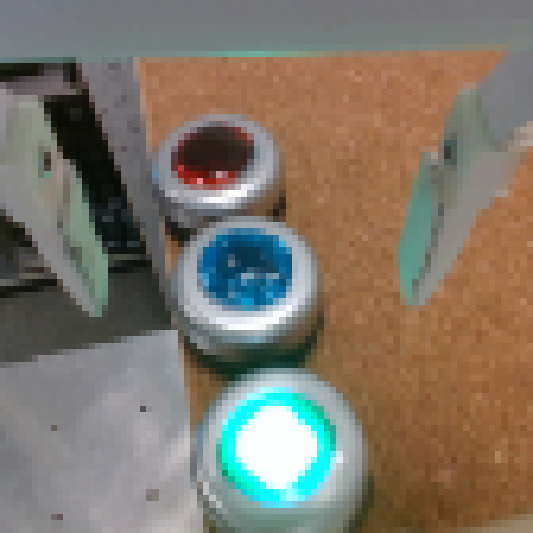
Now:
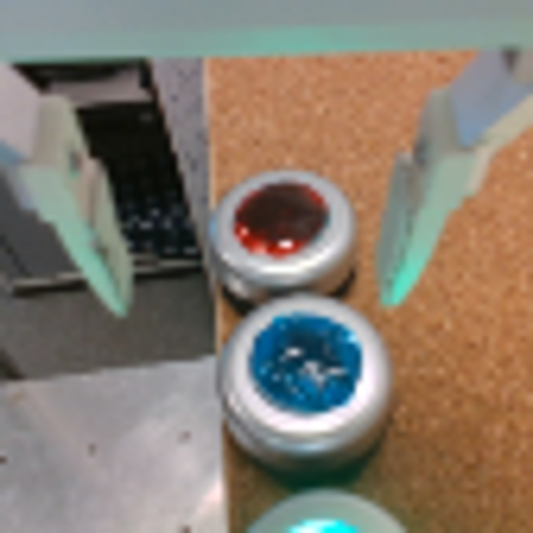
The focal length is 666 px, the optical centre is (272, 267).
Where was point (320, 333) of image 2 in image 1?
[256, 244]
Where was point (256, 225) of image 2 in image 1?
[192, 162]
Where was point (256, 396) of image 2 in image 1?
[208, 302]
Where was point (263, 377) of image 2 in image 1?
[211, 286]
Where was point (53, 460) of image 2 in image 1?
[16, 441]
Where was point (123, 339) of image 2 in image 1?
[72, 337]
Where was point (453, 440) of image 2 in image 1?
[378, 330]
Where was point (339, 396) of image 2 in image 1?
[276, 293]
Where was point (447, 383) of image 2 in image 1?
[370, 285]
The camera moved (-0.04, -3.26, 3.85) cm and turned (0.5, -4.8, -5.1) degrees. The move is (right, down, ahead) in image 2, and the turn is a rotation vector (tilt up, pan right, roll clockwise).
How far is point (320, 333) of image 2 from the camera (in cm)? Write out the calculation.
In image 1: (256, 244)
Lens distortion: small
With the camera's turn undone = (256, 244) rotated by (-0.5, 4.8, 5.1) degrees = (314, 251)
Disparity in y = 251 − 333 = -82 px
Pixels from centre = 251 − 267 = -16 px
Depth = (focal length × move down − pixels from centre × move ahead) / disparity = (666 × (-3.26) − (-16) × 3.85) / (-82) = (-2171.16 − (-61.6)) / (-82) = -2109.56 / (-82) = 25.7 cm
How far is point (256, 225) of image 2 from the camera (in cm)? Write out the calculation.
In image 1: (192, 162)
Lens distortion: small
With the camera's turn undone = (192, 162) rotated by (-0.5, 4.8, 5.1) degrees = (257, 164)
Disparity in y = 164 − 225 = -61 px
Pixels from centre = 164 − 267 = -103 px
Depth = (focal length × move down − pixels from centre × move ahead) / disparity = (666 × (-3.26) − (-103) × 3.85) / (-61) = (-2171.16 − (-396.55)) / (-61) = -1774.61 / (-61) = 29.1 cm
